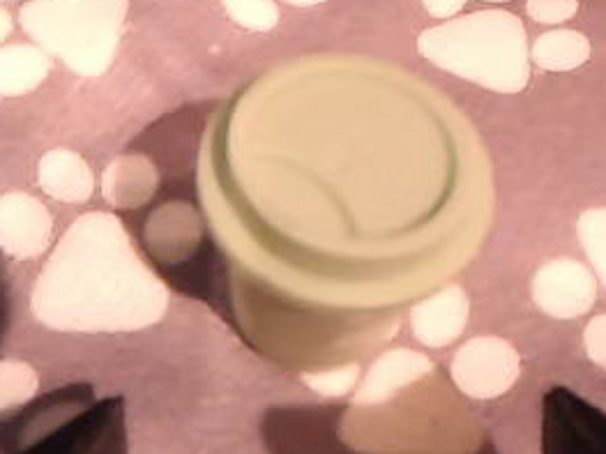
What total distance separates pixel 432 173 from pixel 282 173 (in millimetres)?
18

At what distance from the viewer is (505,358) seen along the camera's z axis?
15.7 cm

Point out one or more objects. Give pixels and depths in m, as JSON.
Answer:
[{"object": "capsule", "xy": [344, 203], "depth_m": 0.120}]

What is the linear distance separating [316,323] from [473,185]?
26 millimetres

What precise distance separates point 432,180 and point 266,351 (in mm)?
42

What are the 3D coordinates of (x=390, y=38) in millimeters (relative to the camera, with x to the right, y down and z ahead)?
(16, -34, 185)

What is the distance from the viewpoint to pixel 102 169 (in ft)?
0.543

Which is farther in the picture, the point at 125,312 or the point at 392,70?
the point at 125,312

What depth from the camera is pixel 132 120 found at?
0.171 metres

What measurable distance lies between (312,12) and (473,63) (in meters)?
0.030

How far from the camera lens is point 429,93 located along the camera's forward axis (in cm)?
13.0

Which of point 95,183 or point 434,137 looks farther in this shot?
point 95,183

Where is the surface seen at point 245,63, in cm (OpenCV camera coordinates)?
(-1.0, -2.8, 18.0)

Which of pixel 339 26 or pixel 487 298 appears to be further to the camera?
pixel 339 26

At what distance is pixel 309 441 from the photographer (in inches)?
5.83

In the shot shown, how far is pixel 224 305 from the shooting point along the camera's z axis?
157 millimetres

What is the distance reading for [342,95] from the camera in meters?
0.128

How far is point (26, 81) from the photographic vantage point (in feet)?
0.563
